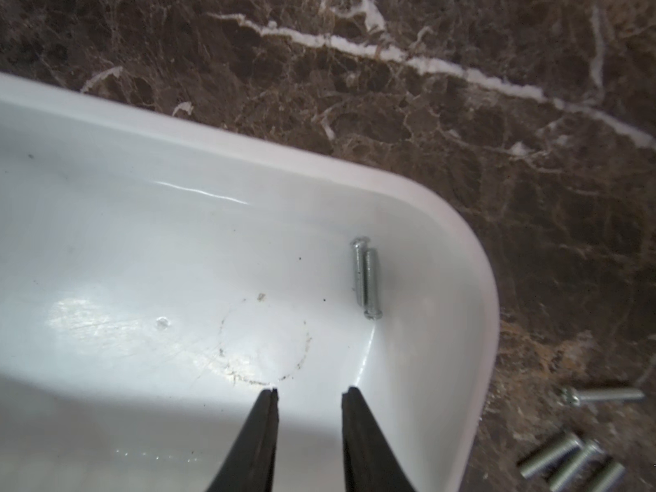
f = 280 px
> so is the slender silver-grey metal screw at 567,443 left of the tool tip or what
No.
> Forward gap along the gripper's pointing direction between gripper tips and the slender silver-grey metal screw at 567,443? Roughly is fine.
1 inch from the fingertips.
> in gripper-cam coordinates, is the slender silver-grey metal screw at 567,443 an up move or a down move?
Camera frame says down.
